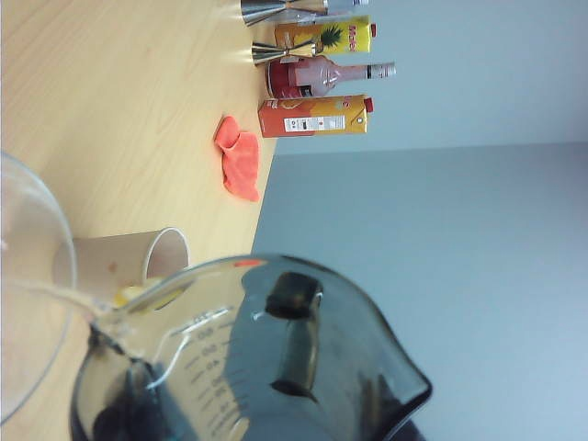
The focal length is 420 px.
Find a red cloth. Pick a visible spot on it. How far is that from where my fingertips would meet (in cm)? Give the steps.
Where the fingertips would meet: at (260, 381), depth ≈ 9.6 cm
Red cloth: at (240, 146), depth ≈ 73.0 cm
Ahead = object depth - fingertip depth = 73.0 - 9.6 = 63.4 cm
Right of the fingertips ≈ -9.4 cm
Down from the fingertips ≈ -16.4 cm
Total distance = √(ahead² + right² + down²) = √(63.4² + (-9.4)² + (-16.4)²) = 66.2 cm
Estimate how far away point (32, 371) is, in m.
0.33
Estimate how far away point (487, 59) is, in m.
1.99
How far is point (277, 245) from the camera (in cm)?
216.0
